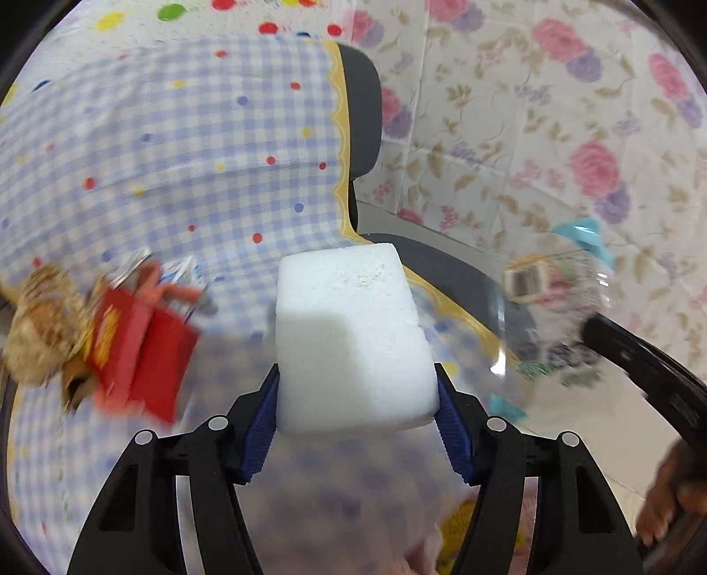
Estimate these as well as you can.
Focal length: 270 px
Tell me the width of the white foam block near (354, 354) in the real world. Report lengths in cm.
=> 6.6 centimetres.
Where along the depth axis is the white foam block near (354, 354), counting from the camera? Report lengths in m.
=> 0.112 metres.
